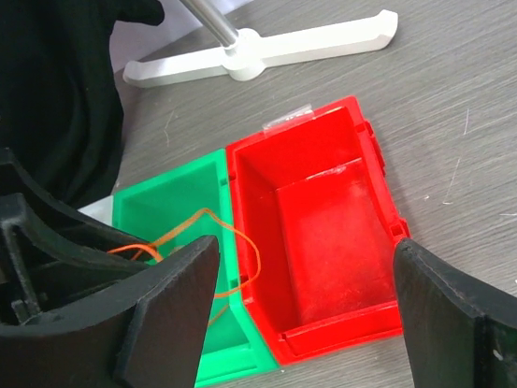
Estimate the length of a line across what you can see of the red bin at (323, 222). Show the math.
Real span ≈ 17.8 cm
Opposite edges: (287, 126), (347, 345)
Span in the image = √((347 − 287)² + (345 − 126)²) = 227 px
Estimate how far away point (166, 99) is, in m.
0.535
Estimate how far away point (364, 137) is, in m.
0.305
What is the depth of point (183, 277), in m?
0.110
